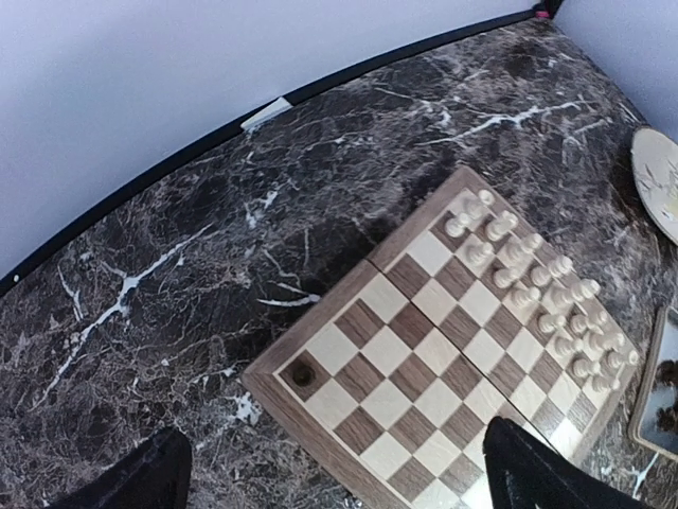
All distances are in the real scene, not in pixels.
Input: Between the spot at pixel <564, 381> and the spot at pixel <313, 354>, what's the distance? Answer in a sentence.
Output: In the real scene, the spot at pixel <564, 381> and the spot at pixel <313, 354> are separated by 23.1 centimetres, point to point.
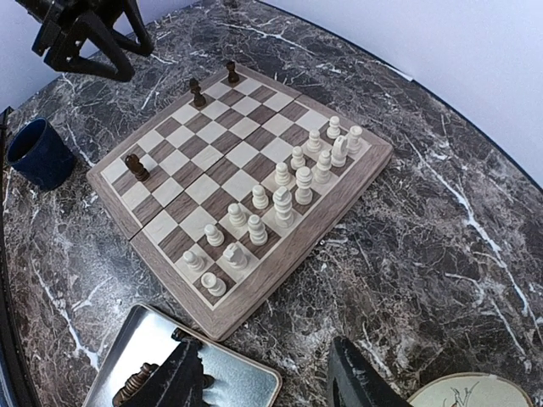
Input: Between the spot at pixel <402, 137> and the spot at pixel <199, 270>, what's the distance? Answer in a sentence.
Output: In the real scene, the spot at pixel <402, 137> and the spot at pixel <199, 270> are separated by 30.4 centimetres, point to point.
